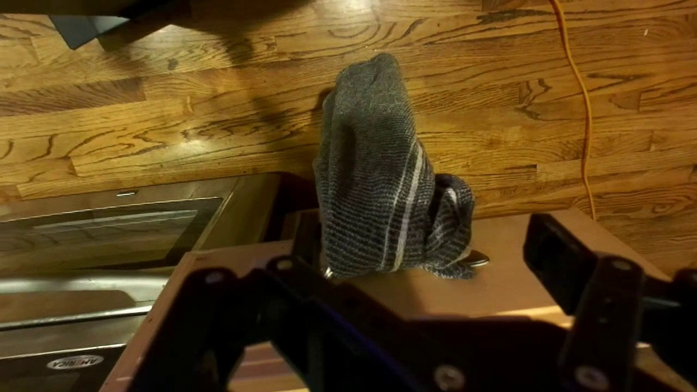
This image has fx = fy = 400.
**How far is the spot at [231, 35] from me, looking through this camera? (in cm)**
97.1

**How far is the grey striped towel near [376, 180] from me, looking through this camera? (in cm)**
28.3

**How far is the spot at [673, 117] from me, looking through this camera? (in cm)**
110.1

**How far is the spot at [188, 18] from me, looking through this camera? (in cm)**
95.1

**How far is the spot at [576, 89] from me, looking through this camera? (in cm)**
106.7

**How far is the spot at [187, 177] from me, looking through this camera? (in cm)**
108.6

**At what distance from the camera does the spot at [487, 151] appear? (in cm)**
110.9

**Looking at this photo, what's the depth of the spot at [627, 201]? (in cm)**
116.7

